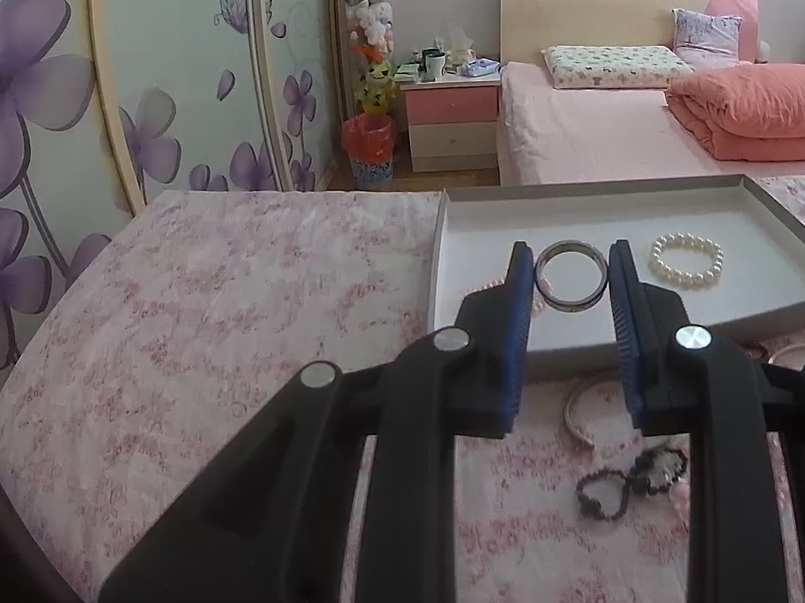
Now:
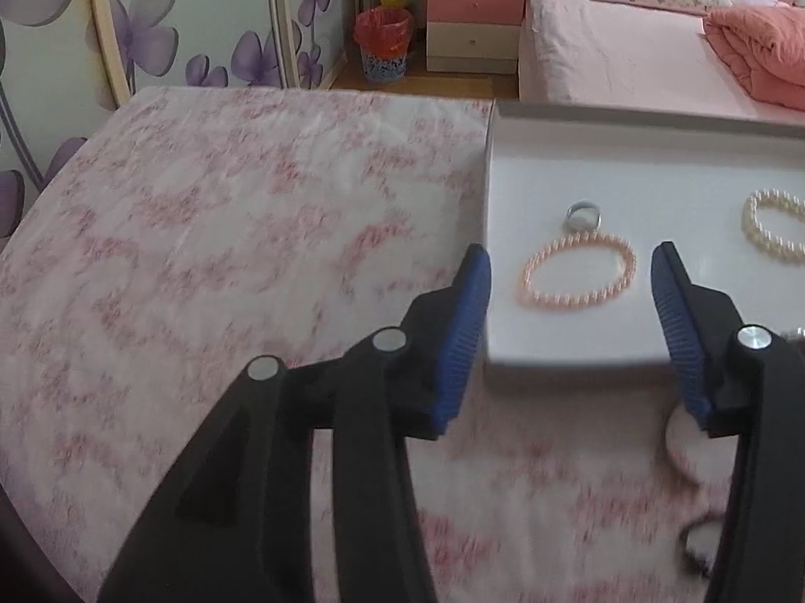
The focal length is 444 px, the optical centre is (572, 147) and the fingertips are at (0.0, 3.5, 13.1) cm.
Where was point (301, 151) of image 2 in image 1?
[303, 236]
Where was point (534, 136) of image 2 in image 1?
[477, 212]
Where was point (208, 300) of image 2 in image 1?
[239, 339]
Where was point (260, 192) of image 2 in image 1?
[273, 266]
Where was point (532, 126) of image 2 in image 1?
[475, 204]
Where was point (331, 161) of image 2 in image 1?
[326, 242]
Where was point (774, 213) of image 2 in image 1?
[679, 251]
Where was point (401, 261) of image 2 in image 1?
[379, 306]
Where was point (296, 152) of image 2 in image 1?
[299, 237]
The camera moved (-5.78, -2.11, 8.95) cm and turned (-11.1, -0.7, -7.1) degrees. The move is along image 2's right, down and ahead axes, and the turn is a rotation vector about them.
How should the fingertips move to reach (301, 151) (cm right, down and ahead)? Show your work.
Match in image 1: (303, 236)
Lens distortion: too large to triangulate
Depth by eye ≈ 28.7 cm
Right of the camera ≈ -20.2 cm
Down from the camera ≈ 0.3 cm
From the fingertips = (right, down, depth) - fingertips = (-20.2, 0.3, 28.7) - (0.0, 3.5, 13.1) = (-20.2, -3.2, 15.6) cm
Would closing now pinch that exact spot? no
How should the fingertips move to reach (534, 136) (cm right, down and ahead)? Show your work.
Match in image 1: (477, 212)
Lens distortion: small
Without the rotation = (477, 212) rotated by (11.1, 0.7, 7.1) degrees = (481, 114)
Shift in x = 481 - 534 = -53 px
Pixels from centre = 481 - 572 = -91 px
Depth = (focal length · move right - pixels from centre · move ahead) / shift = (444 · (-5.78) - (-91) · 8.95) / (-53) = (-2566.32 - (-814.45)) / (-53) = -1751.87 / (-53) = 33.1 cm
Right of the camera = (x - centre x) · depth / focal length = (534 - 572) · 33.1 / 444 = -2.8 cm
Down from the camera = (y - centre y) · depth / focal length = (136 - 147) · 33.1 / 444 = -0.8 cm
From the fingertips = (right, down, depth) - fingertips = (-2.8, -0.8, 33.1) - (0.0, 3.5, 13.1) = (-2.8, -4.3, 20.0) cm
Would closing now pinch that exact spot? no
